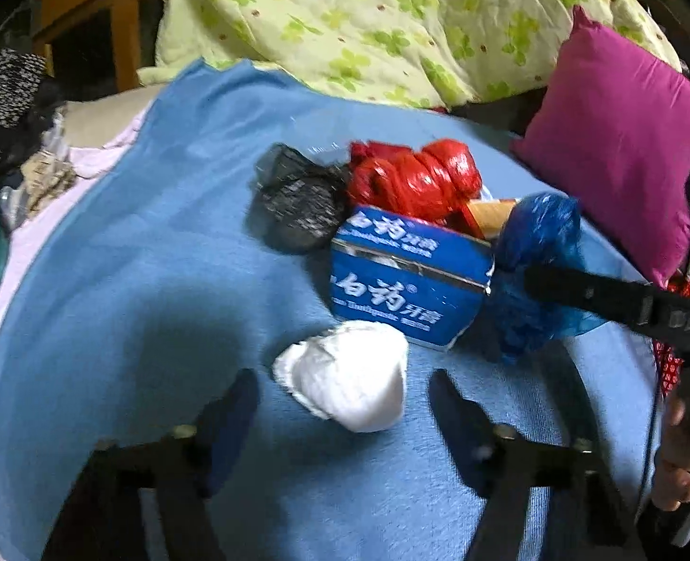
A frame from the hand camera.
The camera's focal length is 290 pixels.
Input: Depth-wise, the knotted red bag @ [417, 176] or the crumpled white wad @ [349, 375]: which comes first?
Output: The crumpled white wad.
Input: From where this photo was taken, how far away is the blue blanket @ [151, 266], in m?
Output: 0.195 m.
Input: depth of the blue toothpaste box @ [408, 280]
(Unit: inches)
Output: 6.1 in.
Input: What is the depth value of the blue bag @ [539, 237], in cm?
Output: 11.7 cm.
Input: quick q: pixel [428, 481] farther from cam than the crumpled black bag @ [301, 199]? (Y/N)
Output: N.
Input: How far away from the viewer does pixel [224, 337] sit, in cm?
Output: 16.9 cm.
